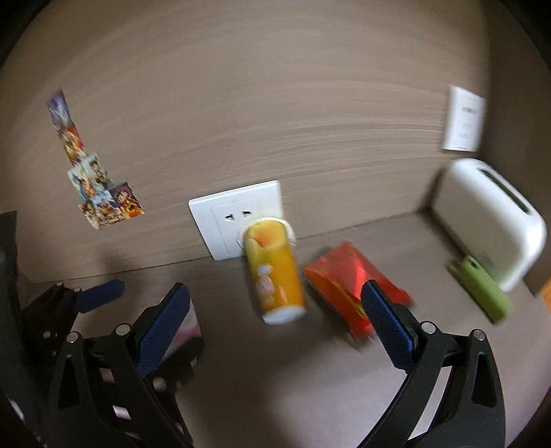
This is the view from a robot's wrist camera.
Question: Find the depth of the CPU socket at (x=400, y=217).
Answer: Not in the image.

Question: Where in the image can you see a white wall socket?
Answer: (x=224, y=214)

